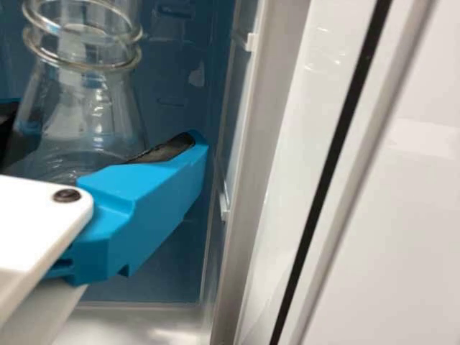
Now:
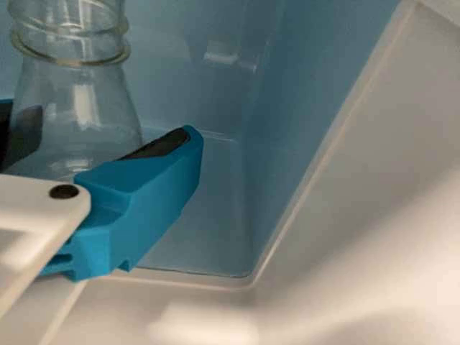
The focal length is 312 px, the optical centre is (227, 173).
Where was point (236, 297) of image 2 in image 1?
[191, 310]
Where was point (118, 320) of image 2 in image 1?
[120, 330]
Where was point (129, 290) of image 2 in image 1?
[125, 313]
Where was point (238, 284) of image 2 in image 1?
[192, 303]
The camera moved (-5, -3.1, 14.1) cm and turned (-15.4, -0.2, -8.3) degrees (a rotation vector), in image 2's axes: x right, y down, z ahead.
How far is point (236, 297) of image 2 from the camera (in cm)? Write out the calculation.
In image 1: (191, 310)
Lens distortion: small
Without the rotation = (191, 310) rotated by (15.4, 0.2, 8.3) degrees = (182, 213)
Shift in y = 213 − 297 = -84 px
Pixels from centre = 213 − 173 = 40 px
Depth = (focal length × move down − pixels from centre × move ahead) / shift = (312 × (-3.1) − 40 × 14.1) / (-84) = (-967.2 − 564) / (-84) = -1531.2 / (-84) = 18.2 cm
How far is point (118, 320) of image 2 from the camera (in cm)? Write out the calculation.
In image 1: (120, 330)
Lens distortion: small
Without the rotation = (120, 330) rotated by (15.4, 0.2, 8.3) degrees = (116, 221)
Shift in y = 221 − 320 = -99 px
Pixels from centre = 221 − 173 = 48 px
Depth = (focal length × move down − pixels from centre × move ahead) / shift = (312 × (-3.1) − 48 × 14.1) / (-99) = (-967.2 − 676.8) / (-99) = -1644 / (-99) = 16.6 cm
